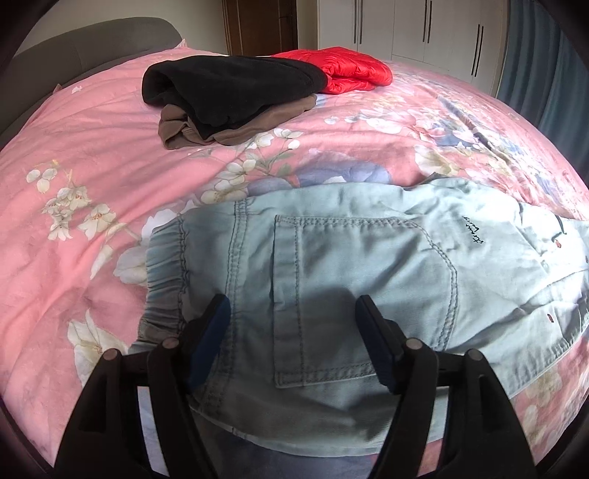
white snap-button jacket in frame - false
the red puffy jacket vs pixel (204, 226) closest - pixel (204, 226)
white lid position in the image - not in this picture
